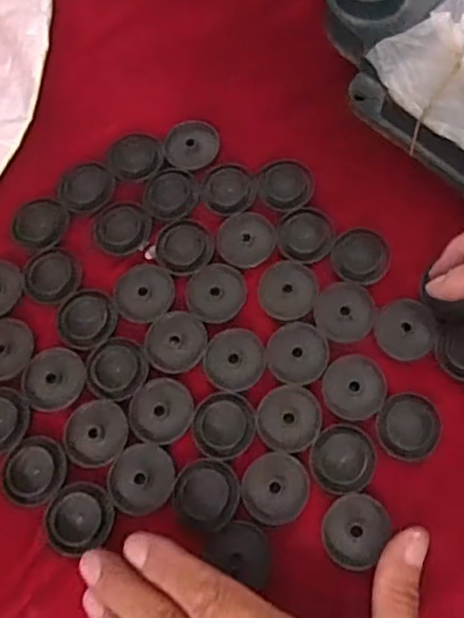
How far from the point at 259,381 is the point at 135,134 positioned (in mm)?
170

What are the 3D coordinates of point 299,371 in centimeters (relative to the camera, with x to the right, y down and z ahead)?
(3.7, 3.2, 34.8)

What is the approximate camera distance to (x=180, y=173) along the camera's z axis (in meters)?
0.389

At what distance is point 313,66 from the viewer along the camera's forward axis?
1.312ft

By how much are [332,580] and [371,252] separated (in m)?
0.165

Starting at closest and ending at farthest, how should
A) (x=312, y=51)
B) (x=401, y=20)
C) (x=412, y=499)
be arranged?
(x=412, y=499) < (x=401, y=20) < (x=312, y=51)

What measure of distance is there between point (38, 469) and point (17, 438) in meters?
0.020

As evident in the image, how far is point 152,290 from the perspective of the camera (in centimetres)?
37.3

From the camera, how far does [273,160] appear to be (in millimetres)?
382

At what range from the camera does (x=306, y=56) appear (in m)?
0.402

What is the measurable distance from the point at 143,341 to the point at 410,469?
15.6cm

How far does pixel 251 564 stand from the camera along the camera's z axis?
0.325 meters

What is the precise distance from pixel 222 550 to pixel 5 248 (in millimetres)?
206

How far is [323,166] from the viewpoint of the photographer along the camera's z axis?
0.374 meters

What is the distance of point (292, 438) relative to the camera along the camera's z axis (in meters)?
0.340

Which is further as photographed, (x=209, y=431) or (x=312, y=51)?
(x=312, y=51)

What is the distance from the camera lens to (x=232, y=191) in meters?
0.380

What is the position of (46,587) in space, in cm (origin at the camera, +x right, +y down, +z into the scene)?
(-8.7, 13.2, 34.7)

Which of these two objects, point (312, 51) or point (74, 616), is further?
point (312, 51)

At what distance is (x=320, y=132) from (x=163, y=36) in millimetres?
127

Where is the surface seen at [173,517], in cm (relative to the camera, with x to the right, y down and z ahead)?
(-2.6, 10.0, 33.7)

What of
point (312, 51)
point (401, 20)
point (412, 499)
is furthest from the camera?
point (312, 51)
